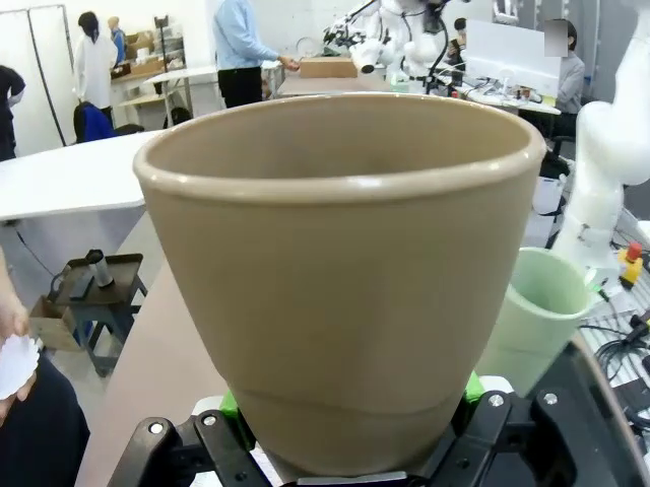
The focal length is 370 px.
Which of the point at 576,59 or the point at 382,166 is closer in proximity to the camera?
the point at 382,166

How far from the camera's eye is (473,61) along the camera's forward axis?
1.886 m

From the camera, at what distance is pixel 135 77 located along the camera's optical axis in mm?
3286

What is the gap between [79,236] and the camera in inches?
89.84

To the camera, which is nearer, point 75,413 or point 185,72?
point 75,413

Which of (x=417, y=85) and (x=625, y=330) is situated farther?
(x=417, y=85)

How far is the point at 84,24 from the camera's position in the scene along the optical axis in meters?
2.550

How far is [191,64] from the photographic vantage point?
3.182 meters

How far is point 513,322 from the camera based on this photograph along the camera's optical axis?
24.6cm

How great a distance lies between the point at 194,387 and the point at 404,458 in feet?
1.077

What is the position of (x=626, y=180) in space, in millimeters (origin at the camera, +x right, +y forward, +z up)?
(526, 474, 116)

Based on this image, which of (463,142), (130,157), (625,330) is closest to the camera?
(463,142)

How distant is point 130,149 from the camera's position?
1.079 metres

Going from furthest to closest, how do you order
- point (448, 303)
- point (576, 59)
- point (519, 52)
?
1. point (576, 59)
2. point (519, 52)
3. point (448, 303)

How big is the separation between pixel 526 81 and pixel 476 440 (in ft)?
7.266

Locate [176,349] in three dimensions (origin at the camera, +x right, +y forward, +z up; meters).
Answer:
(-0.174, 0.403, -0.122)

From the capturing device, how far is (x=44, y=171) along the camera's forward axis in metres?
1.009

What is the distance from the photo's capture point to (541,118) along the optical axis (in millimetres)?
2037

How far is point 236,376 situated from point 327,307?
1.35 inches

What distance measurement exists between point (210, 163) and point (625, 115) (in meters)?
0.644

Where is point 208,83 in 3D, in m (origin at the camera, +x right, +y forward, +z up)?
(-1.116, 3.249, 1.600)

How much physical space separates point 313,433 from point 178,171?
0.228ft

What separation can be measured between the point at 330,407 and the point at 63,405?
597 millimetres
